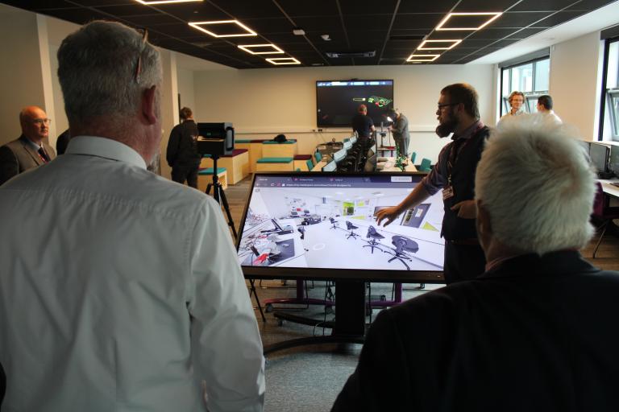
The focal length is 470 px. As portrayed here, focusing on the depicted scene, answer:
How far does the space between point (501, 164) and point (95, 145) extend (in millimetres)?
782

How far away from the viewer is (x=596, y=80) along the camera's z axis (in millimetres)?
7859

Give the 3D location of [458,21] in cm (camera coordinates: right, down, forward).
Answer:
(216, -269, 685)

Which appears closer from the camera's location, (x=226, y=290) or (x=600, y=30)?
(x=226, y=290)

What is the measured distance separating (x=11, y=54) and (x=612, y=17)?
819cm

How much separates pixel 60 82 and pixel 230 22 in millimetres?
6166

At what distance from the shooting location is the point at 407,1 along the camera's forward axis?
18.0ft

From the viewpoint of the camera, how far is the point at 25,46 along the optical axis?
5871mm

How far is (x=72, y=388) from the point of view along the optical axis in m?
0.87

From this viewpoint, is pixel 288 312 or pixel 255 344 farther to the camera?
pixel 288 312

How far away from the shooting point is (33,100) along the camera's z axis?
6.01 meters

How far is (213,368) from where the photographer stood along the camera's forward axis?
933mm

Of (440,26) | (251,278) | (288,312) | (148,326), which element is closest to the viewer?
(148,326)

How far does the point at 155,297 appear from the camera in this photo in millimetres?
876

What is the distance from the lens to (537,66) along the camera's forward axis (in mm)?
11164

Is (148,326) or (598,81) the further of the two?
(598,81)

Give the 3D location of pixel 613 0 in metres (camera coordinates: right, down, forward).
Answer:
(3.66, -2.48, 5.66)

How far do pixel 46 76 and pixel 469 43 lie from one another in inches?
295

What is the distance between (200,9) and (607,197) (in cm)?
544

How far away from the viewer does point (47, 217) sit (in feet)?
2.92

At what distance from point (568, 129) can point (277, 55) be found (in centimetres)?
1076

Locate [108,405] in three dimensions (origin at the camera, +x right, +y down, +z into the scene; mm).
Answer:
(-371, 370, 869)

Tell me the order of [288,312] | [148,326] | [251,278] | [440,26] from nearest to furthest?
[148,326]
[251,278]
[288,312]
[440,26]
